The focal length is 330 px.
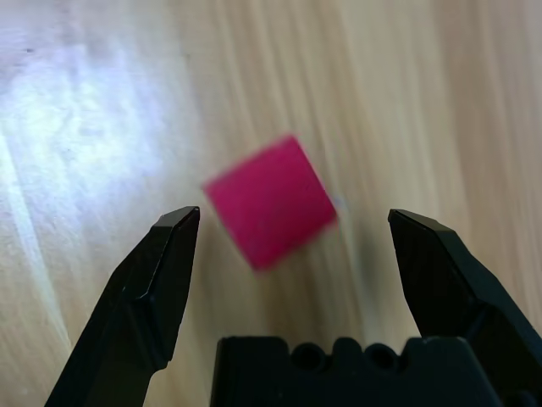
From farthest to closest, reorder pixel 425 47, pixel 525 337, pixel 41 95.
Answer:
pixel 425 47 → pixel 41 95 → pixel 525 337

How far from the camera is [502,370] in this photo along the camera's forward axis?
7.3 cm

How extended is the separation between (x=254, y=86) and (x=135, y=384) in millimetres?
130

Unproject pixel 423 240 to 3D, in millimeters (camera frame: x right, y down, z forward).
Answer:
(50, 12, 106)

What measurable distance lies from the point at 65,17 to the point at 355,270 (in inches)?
6.97

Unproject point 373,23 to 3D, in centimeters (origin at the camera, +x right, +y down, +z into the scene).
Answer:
(5.5, -9.2, 17.1)

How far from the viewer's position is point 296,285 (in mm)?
167

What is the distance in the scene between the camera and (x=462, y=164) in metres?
0.185

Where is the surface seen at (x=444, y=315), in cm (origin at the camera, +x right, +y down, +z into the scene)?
(4.8, 3.1, 9.0)

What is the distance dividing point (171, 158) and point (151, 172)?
0.44 inches

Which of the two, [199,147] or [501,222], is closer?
[199,147]

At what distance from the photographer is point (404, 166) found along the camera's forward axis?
0.582 feet

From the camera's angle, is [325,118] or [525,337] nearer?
[525,337]

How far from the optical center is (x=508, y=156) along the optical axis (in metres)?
0.191

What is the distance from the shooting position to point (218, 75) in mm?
156

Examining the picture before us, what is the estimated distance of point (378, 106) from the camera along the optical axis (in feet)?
0.568

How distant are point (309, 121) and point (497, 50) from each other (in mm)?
120

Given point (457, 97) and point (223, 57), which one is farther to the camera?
point (457, 97)

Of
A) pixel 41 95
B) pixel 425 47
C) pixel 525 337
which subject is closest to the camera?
pixel 525 337

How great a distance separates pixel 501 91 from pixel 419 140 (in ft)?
0.199

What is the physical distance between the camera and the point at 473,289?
0.264ft

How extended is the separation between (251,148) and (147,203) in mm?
54

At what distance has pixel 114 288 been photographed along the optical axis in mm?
80
